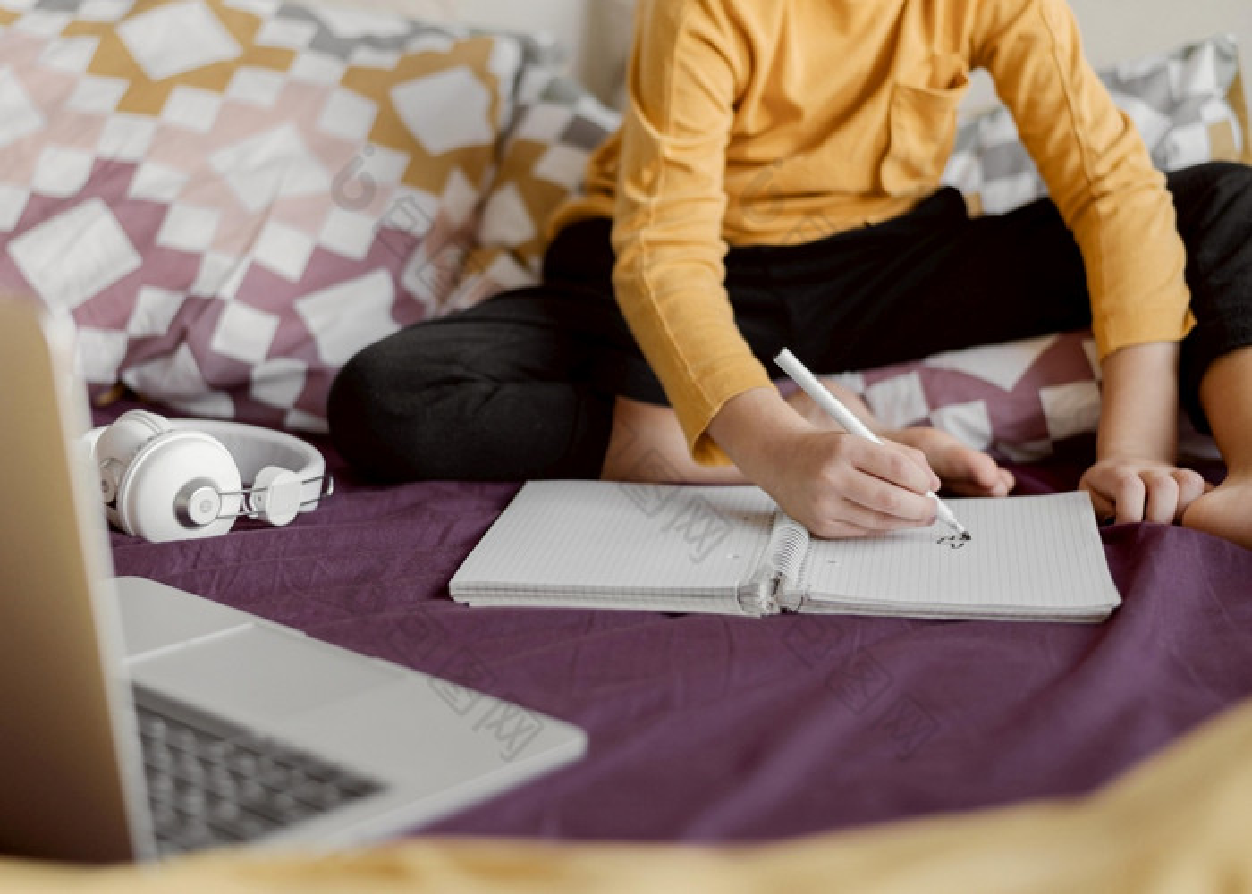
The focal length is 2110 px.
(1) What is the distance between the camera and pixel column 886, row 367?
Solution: Seen from the camera, pixel column 886, row 367 lies at a depth of 163 cm.
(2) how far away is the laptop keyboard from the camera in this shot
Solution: From the viewpoint of this photo, the laptop keyboard is 97 cm away.
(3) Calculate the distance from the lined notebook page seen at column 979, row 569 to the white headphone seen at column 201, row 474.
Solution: The Euclidean distance from the lined notebook page seen at column 979, row 569 to the white headphone seen at column 201, row 474 measures 51 cm.
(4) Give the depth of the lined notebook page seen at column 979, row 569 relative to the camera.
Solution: The camera sees the lined notebook page seen at column 979, row 569 at a depth of 125 cm.
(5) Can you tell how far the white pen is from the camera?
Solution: The range from the camera to the white pen is 133 cm.
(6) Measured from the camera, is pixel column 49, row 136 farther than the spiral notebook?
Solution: Yes.
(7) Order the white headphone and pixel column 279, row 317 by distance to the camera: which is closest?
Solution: Weighing the white headphone against pixel column 279, row 317 for camera distance, the nearer is the white headphone.
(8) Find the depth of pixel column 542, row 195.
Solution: Looking through the camera, pixel column 542, row 195 is about 184 cm away.
